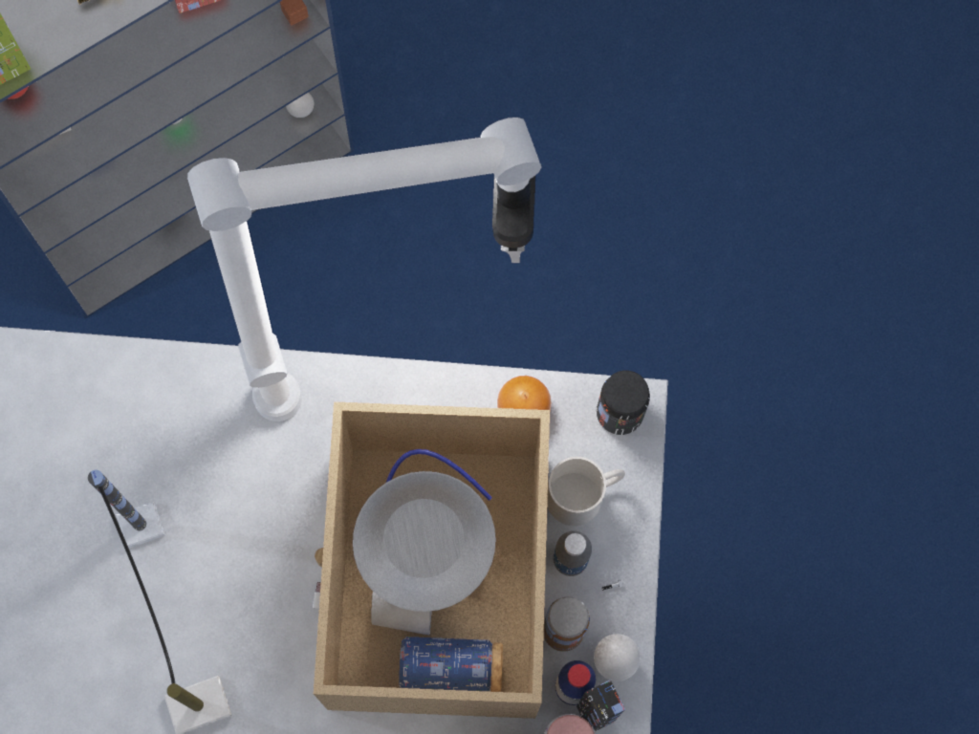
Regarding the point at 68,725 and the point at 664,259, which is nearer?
the point at 68,725

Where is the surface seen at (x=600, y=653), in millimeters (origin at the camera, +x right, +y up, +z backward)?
(159, -408, -2307)

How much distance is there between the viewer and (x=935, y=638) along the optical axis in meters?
3.163

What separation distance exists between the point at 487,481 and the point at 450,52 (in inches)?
55.14

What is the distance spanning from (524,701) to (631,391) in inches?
19.62

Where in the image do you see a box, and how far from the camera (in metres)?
(600,705), 2.150 metres

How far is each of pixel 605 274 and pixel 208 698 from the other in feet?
4.630

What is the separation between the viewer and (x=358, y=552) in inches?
88.02

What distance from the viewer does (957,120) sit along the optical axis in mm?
3498

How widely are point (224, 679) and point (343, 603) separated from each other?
203mm

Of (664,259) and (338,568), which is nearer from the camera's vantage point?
(338,568)

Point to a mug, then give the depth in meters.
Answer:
(578,489), 2.430 meters

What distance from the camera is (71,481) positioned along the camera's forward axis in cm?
243.1

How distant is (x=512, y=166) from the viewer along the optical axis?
6.106 feet

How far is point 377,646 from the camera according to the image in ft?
7.737

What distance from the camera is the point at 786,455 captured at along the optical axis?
327.1cm

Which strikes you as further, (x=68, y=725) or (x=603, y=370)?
(x=603, y=370)

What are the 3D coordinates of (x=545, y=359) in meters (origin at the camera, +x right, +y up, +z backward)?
(0.115, 0.015, -3.326)

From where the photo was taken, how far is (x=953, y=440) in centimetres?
328.4
